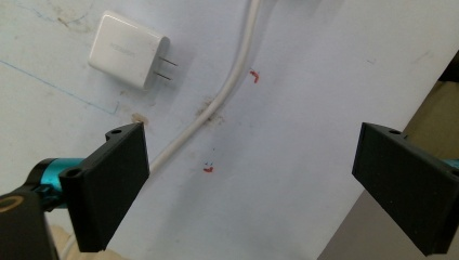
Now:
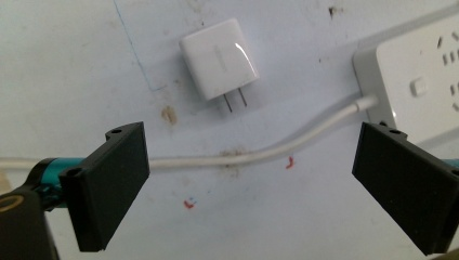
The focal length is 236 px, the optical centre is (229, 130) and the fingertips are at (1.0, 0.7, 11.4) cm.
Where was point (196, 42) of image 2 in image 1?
[97, 54]
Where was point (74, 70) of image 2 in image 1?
[59, 144]
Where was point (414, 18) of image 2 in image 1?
out of view
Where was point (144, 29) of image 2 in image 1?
[70, 77]
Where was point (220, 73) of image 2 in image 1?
[132, 60]
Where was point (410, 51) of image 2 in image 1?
out of view
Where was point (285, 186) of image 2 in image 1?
[267, 97]
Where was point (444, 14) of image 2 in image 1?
out of view
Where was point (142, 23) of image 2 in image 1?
[65, 74]
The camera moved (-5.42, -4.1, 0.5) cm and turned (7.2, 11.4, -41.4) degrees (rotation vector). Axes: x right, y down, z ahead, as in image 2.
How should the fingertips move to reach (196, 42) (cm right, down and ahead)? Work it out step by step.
Same point in image 1: (97, 54)
Lens distortion: small
Corrected for the turn = (97, 54) rotated by (-7.2, -11.4, 41.4) degrees = (124, -10)
Parallax in x = 124 - 196 = -72 px
Pixels from centre = 124 - 229 = -105 px
Depth = (focal length * move right - pixels from centre * move ahead) / parallax = (236 * (-5.42) - (-105) * 0.5) / (-72) = (-1279.12 - (-52.5)) / (-72) = -1226.62 / (-72) = 17.0 cm
Right of the camera = (x - centre x) * depth / focal length = (196 - 229) * 17.0 / 236 = -2.4 cm
Down from the camera = (y - centre y) * depth / focal length = (42 - 130) * 17.0 / 236 = -6.3 cm
From the fingertips = (right, down, depth) - fingertips = (-2.4, -6.3, 17.0) - (1.0, 0.7, 11.4) = (-3.4, -7.0, 5.6) cm
Between the fingers? no
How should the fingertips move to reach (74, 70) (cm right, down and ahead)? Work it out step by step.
Same point in image 1: (59, 144)
Lens distortion: small
Corrected for the turn = (59, 144) rotated by (-7.2, -11.4, 41.4) degrees = (13, 23)
Parallax in x = 13 - 74 = -61 px
Pixels from centre = 13 - 229 = -216 px
Depth = (focal length * move right - pixels from centre * move ahead) / parallax = (236 * (-5.42) - (-216) * 0.5) / (-61) = (-1279.12 - (-108)) / (-61) = -1171.12 / (-61) = 19.2 cm
Right of the camera: about -12.8 cm
Down from the camera: about -4.9 cm
From the fingertips = (right, down, depth) - fingertips = (-12.8, -4.9, 19.2) - (1.0, 0.7, 11.4) = (-13.8, -5.6, 7.8) cm
Between the fingers? no
